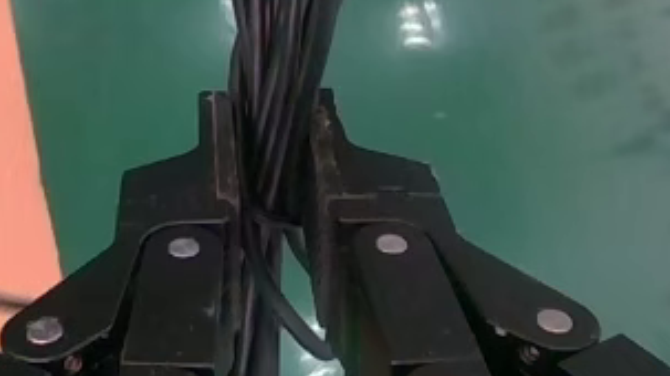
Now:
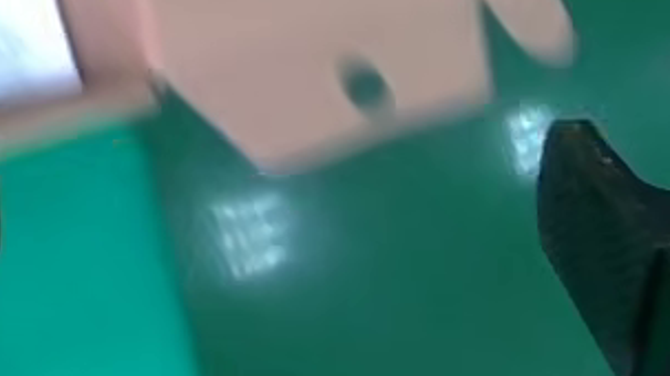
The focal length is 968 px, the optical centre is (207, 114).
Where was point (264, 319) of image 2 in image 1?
out of view
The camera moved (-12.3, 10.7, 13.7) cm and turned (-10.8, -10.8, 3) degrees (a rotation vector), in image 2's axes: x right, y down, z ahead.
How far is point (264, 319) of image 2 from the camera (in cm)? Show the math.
Same point in image 1: out of view, so can't triangulate
Depth ≈ 43.7 cm
